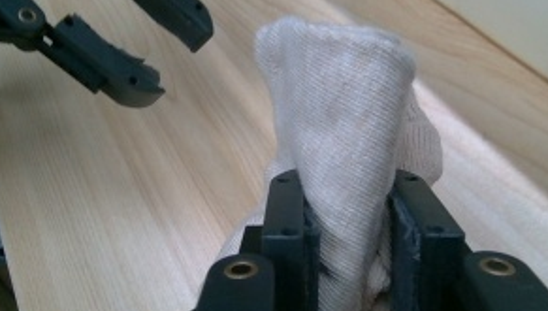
The camera's distance to the folded white cloth seen at (347, 153) comes out to eight centimetres.
Measured from the camera, pixel (36, 65) is thirty-one centimetres away.
From where the picture was taken, pixel (289, 268) is about seven centimetres away.
The camera's distance to pixel (541, 95) comes out to eighteen centimetres.
The depth at pixel (466, 230) is sixteen centimetres.
Along the camera's viewing axis, pixel (313, 49) is eight centimetres out.
